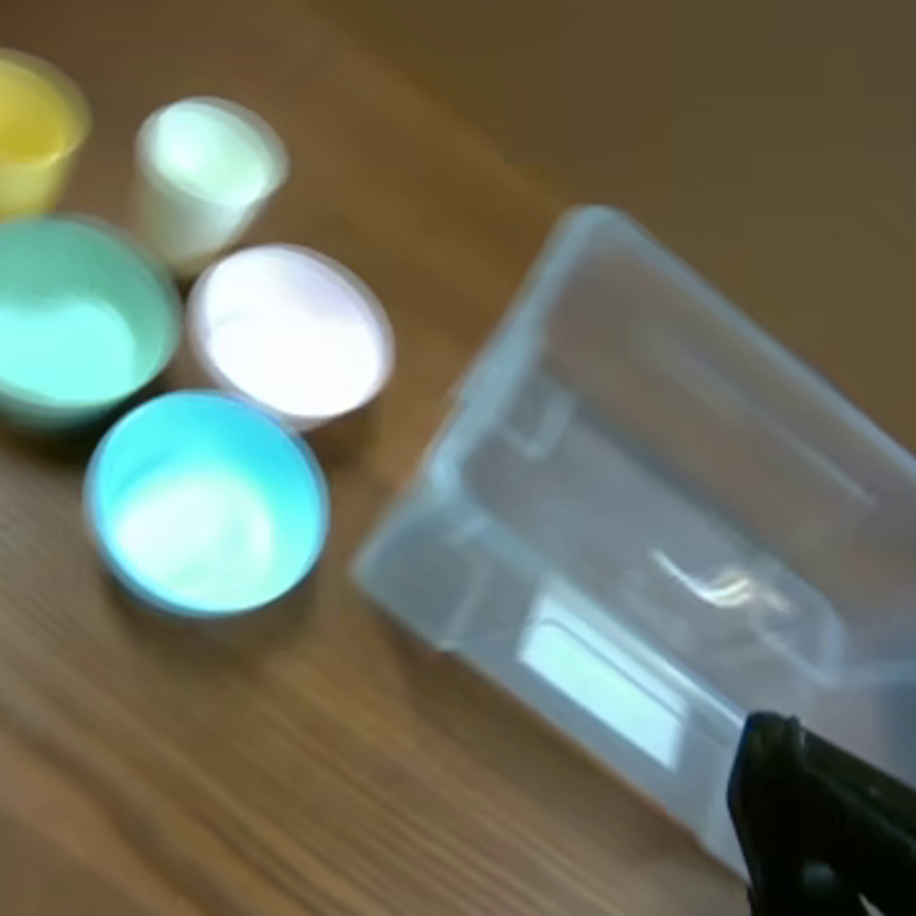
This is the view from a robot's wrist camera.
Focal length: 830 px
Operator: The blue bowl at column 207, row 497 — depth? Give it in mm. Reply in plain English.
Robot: I'd estimate 459 millimetres.
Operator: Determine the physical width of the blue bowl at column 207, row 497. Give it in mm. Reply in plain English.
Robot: It's about 118 millimetres across.
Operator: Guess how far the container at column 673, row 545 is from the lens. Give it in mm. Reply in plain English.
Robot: Estimated at 597 millimetres.
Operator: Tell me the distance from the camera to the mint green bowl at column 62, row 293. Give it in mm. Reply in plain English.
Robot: 482 millimetres or so.
